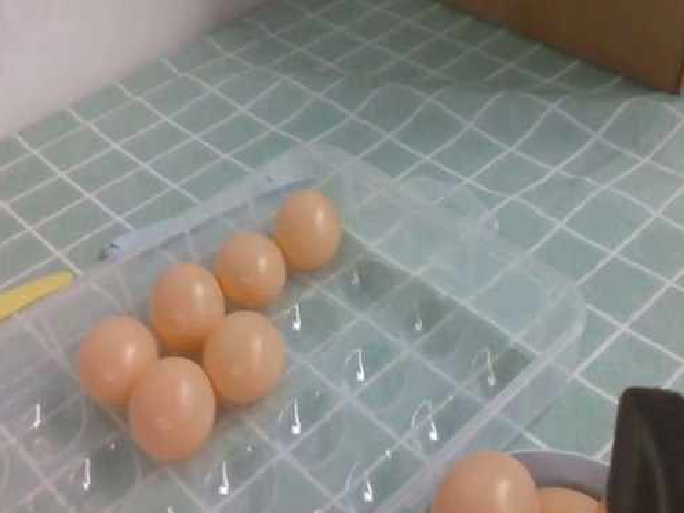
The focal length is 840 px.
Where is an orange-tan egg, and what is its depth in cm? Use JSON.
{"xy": [188, 305], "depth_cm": 45.4}
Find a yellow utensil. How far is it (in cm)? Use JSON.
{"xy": [3, 305], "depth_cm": 51.9}
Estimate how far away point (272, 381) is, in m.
0.446
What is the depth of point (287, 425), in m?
0.450
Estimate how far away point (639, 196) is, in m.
0.550
